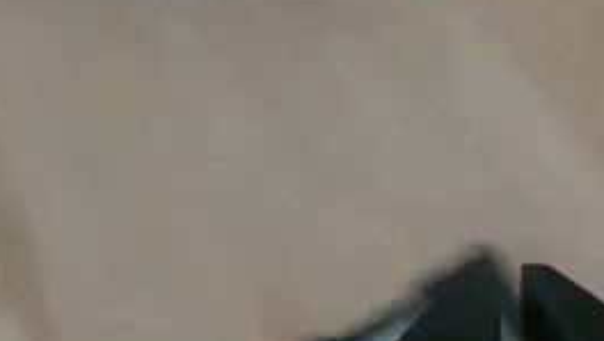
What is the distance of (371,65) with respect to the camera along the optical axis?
21.4 cm

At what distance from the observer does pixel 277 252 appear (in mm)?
190

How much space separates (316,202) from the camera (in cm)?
19.5

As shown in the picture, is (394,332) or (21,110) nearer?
(394,332)

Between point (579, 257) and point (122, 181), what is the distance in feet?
0.405

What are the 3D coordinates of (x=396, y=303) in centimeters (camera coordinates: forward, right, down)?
(17.5, 2.3, 3.2)

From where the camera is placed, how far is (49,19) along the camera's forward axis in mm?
254

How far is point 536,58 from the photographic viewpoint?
0.201 m

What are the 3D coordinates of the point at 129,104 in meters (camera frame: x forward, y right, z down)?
(0.227, -0.049, -0.019)

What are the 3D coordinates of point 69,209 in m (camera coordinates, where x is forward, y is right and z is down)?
(0.213, -0.061, 0.010)

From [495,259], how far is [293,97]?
7.6 centimetres

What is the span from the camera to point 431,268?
0.581 feet

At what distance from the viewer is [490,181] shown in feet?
0.607

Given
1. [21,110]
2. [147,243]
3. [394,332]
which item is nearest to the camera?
[394,332]

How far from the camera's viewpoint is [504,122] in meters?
0.193

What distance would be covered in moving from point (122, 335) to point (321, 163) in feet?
0.212

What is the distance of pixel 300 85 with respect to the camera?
216mm

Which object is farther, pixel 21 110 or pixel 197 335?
pixel 21 110

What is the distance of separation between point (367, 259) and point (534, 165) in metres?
0.049

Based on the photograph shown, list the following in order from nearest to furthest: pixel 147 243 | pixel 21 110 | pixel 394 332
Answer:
pixel 394 332 → pixel 147 243 → pixel 21 110
